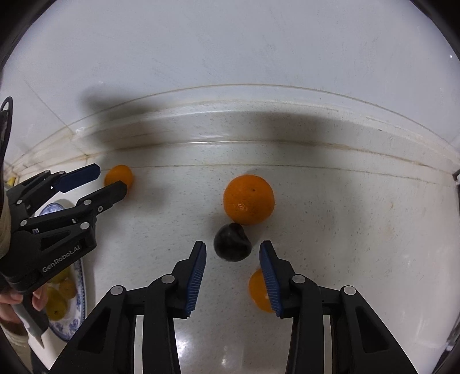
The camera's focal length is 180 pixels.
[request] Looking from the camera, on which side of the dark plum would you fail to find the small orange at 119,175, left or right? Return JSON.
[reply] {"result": "right"}
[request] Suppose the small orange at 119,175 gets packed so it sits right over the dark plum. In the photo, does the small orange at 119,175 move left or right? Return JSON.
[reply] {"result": "right"}
